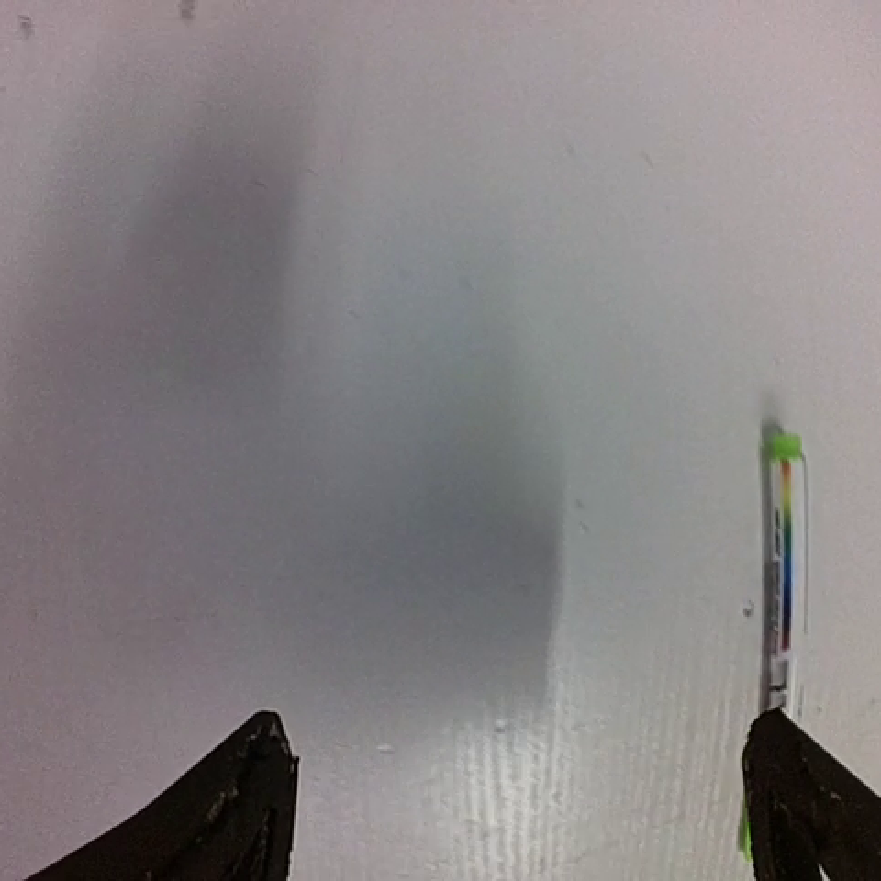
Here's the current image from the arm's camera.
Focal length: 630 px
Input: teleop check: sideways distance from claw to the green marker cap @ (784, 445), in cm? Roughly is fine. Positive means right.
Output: 8
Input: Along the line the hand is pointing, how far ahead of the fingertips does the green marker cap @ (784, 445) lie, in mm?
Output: 100
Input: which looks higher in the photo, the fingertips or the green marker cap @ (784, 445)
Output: the green marker cap @ (784, 445)
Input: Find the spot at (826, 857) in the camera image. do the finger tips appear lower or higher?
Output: higher
